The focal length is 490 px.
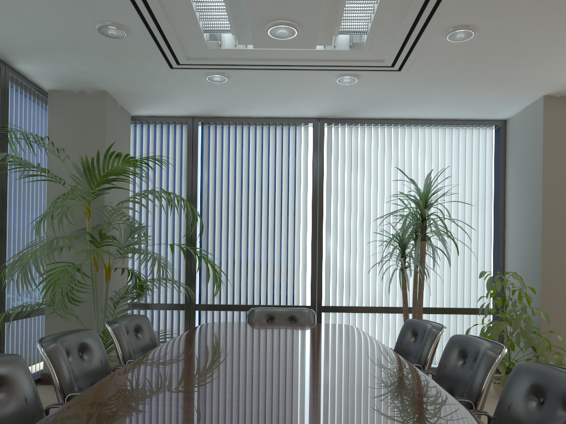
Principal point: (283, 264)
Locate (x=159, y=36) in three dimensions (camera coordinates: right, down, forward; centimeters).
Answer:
(-96, -177, 378)

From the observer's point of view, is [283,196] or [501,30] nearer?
[501,30]

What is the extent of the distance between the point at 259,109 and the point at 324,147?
891mm

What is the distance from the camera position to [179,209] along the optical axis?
6.02 m

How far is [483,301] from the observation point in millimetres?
5915

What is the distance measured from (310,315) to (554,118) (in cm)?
322

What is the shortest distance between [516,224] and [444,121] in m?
1.48

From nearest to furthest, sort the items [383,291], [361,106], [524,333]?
[524,333] → [361,106] → [383,291]

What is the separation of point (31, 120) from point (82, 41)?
4.81ft

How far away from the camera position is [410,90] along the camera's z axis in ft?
16.1

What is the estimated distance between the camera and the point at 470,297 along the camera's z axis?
592 cm

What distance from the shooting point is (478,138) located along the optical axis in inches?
233

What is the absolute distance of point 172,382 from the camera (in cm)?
208

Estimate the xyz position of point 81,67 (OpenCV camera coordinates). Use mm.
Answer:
(-1833, -1791, 4434)

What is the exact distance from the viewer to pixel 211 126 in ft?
19.6

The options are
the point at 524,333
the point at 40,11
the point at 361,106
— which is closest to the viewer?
the point at 40,11

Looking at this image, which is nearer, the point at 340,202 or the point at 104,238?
the point at 104,238

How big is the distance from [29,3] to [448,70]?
340cm

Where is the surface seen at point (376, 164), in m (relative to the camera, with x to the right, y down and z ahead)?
(1.14, -1.22, 5.95)

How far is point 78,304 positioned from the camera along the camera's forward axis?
16.5 feet

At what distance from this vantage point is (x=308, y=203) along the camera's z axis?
6005 millimetres

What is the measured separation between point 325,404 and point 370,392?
0.27m

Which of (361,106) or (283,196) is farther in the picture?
(283,196)
